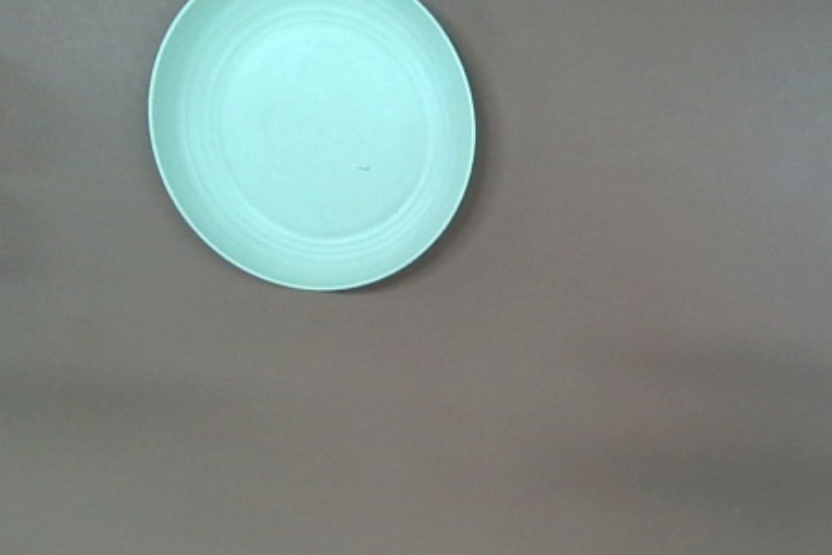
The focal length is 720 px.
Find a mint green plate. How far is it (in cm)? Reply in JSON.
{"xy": [312, 116], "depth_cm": 51.6}
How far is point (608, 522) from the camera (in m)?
0.60
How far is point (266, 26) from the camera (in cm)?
49.8
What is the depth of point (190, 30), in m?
0.48
